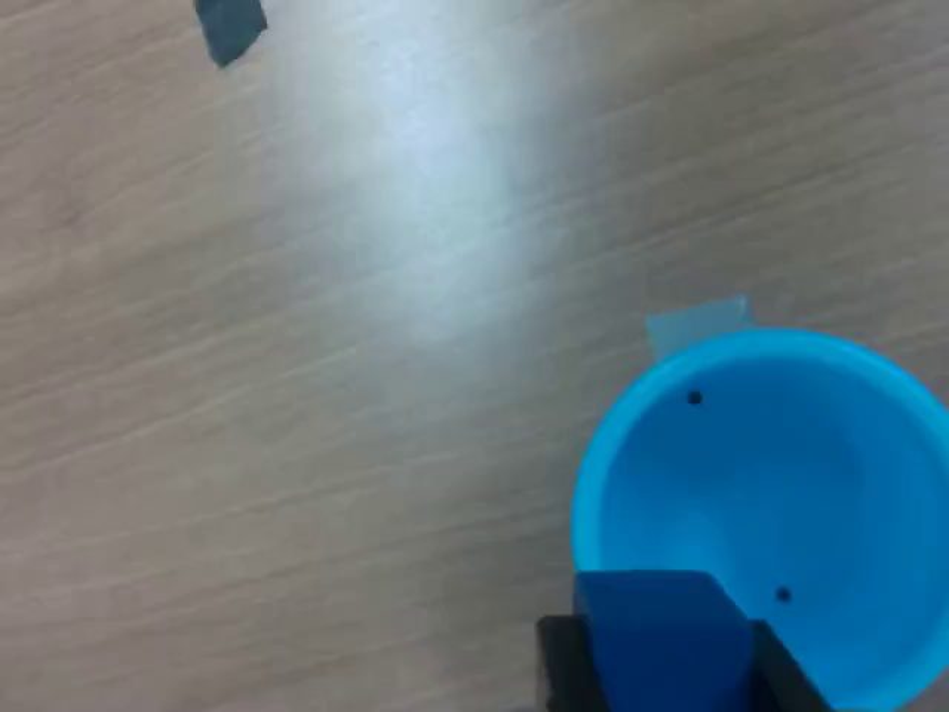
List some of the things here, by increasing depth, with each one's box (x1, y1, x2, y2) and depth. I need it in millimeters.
- light blue bowl: [571, 329, 949, 711], 290 mm
- clear tape piece: [647, 295, 755, 362], 304 mm

